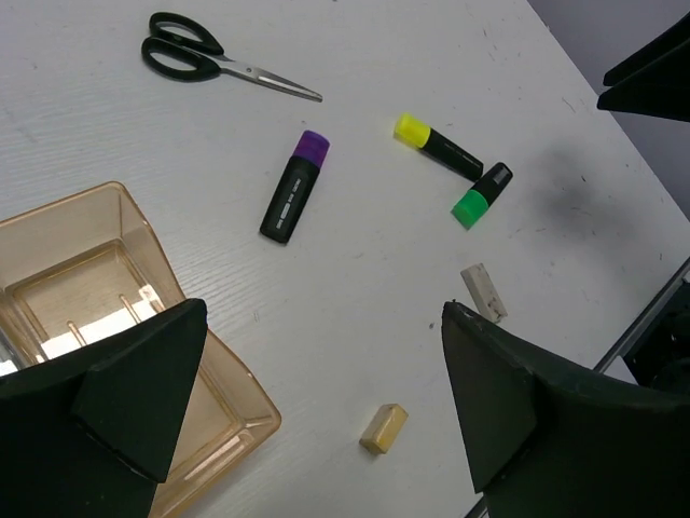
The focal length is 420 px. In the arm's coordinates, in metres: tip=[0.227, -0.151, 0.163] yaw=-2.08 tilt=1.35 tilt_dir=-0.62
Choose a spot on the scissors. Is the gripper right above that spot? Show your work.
Scissors: at (164, 42)
Spot straight below the gripper: (242, 371)
Error right in the image ≈ -0.086 m
Error up in the image ≈ 0.261 m
Image right, in the arm's axes = (cos(yaw), sin(yaw)) = (cos(-2.08), sin(-2.08)) = (-0.487, -0.873)
Image up, in the arm's axes = (-sin(yaw), cos(yaw)) = (0.873, -0.487)
Move = error right × image right + error up × image up = -0.086 × (-0.487, -0.873) + 0.261 × (0.873, -0.487) = (0.270, -0.052) m
Target = tip + move = (0.227, -0.151) + (0.270, -0.052) = (0.497, -0.203) m
Length of the move = √(0.270² + (-0.052)²) = 0.275 m
Lined up (within 0.02 m)? 0.275 ≥ 0.02, so no
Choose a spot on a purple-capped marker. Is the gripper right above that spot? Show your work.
Purple-capped marker: at (303, 167)
Spot straight below the gripper: (242, 371)
Error right in the image ≈ 0.036 m
Error up in the image ≈ 0.168 m
Image right, in the arm's axes = (cos(yaw), sin(yaw)) = (cos(-2.08), sin(-2.08)) = (-0.487, -0.873)
Image up, in the arm's axes = (-sin(yaw), cos(yaw)) = (0.873, -0.487)
Move = error right × image right + error up × image up = 0.036 × (-0.487, -0.873) + 0.168 × (0.873, -0.487) = (0.129, -0.113) m
Target = tip + move = (0.227, -0.151) + (0.129, -0.113) = (0.356, -0.264) m
Length of the move = √(0.129² + (-0.113)²) = 0.171 m
Lined up (within 0.02 m)? 0.171 ≥ 0.02, so no
